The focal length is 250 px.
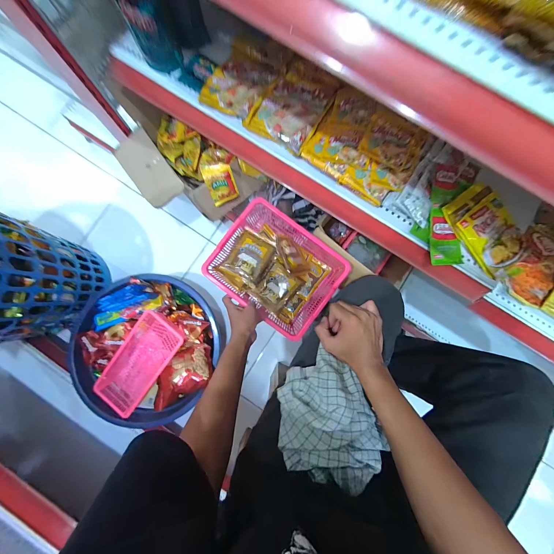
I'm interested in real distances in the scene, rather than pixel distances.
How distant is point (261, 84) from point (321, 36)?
29.5 centimetres

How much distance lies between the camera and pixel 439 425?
0.461 m

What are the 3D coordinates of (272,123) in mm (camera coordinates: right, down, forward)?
(-8, -284, 460)

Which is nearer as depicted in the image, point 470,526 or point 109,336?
point 470,526

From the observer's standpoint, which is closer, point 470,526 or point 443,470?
point 470,526

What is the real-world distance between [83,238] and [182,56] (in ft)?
2.461

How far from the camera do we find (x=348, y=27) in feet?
0.707

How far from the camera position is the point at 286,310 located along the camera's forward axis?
24.85 inches

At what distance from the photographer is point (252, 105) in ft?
1.528

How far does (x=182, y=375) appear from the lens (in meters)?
0.702

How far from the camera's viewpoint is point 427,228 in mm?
454

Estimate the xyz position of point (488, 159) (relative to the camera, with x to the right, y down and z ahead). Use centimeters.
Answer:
(19.4, -10.7, 22.7)

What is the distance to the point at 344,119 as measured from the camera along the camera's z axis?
46.3cm

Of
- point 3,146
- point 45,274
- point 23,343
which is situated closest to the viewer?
point 45,274

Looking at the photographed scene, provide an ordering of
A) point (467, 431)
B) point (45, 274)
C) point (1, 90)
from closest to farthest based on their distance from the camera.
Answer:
point (467, 431), point (45, 274), point (1, 90)

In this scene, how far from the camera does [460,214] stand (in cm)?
44.6

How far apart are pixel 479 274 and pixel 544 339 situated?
19.0 centimetres

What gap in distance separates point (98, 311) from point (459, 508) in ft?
2.929

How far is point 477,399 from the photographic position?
43.4cm

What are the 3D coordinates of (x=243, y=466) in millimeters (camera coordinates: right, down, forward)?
(-56, 324, 424)

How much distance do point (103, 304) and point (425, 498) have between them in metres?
0.846

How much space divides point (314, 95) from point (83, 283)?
0.834m

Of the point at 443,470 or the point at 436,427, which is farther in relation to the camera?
the point at 436,427
